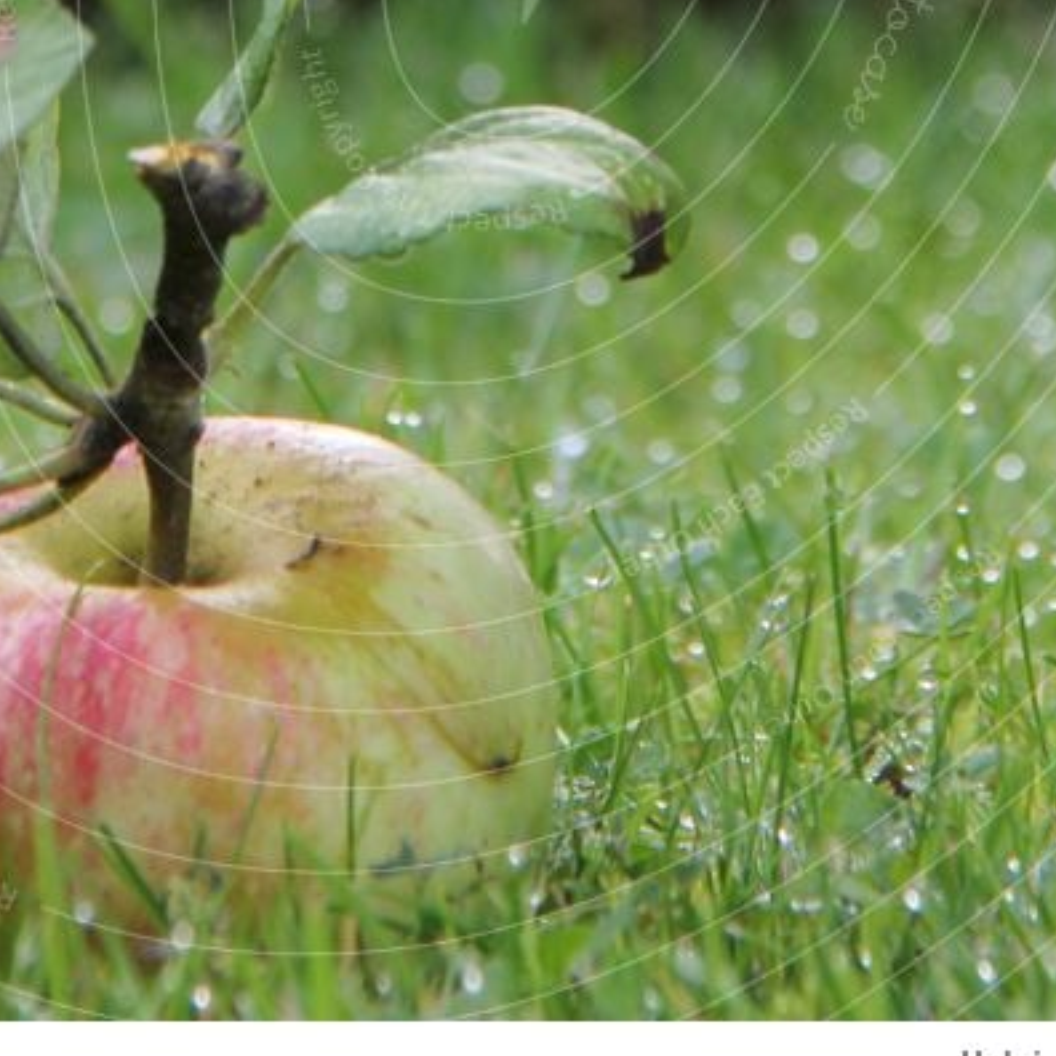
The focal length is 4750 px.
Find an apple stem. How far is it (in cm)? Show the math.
Location: (182, 329)
Opposite edges: (156, 580), (204, 142)
Size in the image = √((204 - 156)² + (580 - 142)²) = 441 px
True size ≈ 4.5 cm
Depth = focal length × true size / size in the image = 4750 × 4.5 / 441 = 48.5 cm
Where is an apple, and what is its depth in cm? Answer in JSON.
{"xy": [228, 686], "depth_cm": 48.4}
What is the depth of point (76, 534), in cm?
50.7
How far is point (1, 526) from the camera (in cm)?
49.9
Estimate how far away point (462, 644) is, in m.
0.50
